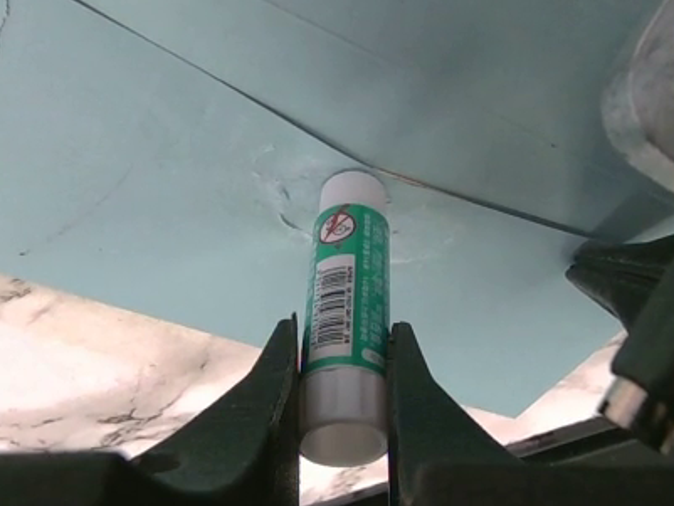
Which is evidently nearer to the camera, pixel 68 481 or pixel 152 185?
pixel 68 481

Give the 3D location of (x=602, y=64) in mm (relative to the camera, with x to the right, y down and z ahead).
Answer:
(65, -46, 157)

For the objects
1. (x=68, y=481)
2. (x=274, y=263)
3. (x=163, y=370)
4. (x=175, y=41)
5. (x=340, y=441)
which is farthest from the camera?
(x=163, y=370)

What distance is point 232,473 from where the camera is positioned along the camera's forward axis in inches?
2.71

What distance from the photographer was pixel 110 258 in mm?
198

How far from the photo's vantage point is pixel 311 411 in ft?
0.38

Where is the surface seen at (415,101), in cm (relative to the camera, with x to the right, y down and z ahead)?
(2.0, -3.8, 16.3)

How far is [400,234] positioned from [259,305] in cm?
5.2

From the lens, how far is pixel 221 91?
16.1 cm

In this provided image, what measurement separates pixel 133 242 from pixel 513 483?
0.18m

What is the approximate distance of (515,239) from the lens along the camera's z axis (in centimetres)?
19.6

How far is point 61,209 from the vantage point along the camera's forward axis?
0.18 m

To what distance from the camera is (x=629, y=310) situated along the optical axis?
15.6 centimetres

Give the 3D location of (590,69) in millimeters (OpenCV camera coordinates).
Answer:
(62, -45, 157)

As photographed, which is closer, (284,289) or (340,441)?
(340,441)

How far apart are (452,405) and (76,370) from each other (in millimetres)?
179

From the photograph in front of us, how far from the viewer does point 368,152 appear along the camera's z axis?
17.4 centimetres

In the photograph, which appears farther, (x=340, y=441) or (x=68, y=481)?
(x=340, y=441)

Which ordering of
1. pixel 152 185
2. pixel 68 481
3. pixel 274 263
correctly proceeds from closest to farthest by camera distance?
pixel 68 481, pixel 152 185, pixel 274 263

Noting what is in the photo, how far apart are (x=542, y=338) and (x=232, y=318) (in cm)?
10.7

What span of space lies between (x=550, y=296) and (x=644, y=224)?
0.04m

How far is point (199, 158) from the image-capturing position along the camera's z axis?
0.17 meters

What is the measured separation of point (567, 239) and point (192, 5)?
124 mm
